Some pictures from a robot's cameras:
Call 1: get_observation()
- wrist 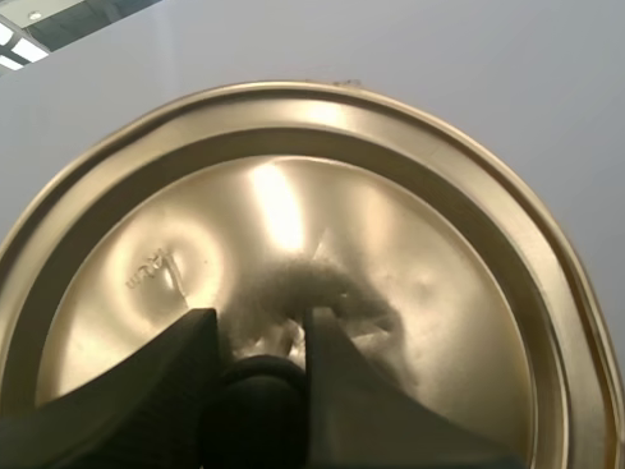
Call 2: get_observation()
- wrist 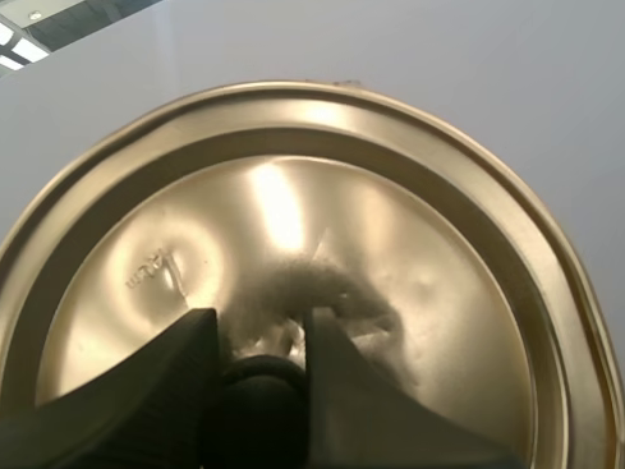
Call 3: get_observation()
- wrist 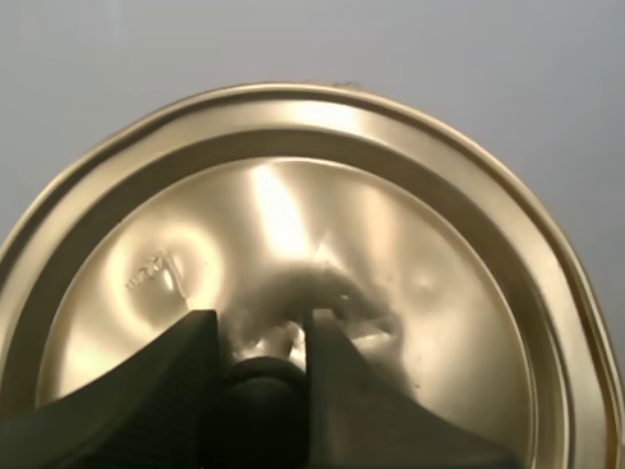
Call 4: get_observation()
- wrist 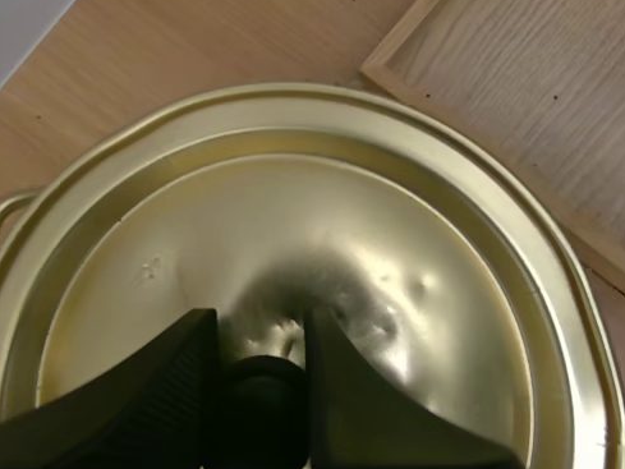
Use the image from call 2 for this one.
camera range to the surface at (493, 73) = 26.8 cm
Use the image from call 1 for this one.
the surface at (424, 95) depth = 26.4 cm
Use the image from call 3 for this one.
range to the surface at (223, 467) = 11.2 cm
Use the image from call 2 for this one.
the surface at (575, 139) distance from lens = 26.3 cm
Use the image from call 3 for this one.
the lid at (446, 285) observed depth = 13.4 cm
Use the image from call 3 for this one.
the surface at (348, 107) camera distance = 13.2 cm
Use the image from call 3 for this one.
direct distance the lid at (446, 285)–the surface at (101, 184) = 9.7 cm
